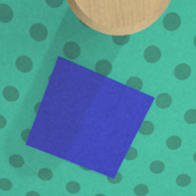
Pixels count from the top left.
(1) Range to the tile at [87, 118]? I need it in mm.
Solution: 322
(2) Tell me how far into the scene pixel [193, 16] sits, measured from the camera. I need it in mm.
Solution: 288
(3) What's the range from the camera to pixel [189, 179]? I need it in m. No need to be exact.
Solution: 0.34
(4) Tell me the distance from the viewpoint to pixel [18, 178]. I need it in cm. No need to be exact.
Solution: 35
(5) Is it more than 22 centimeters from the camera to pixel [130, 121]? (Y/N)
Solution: Y
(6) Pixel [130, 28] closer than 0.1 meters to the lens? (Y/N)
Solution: N
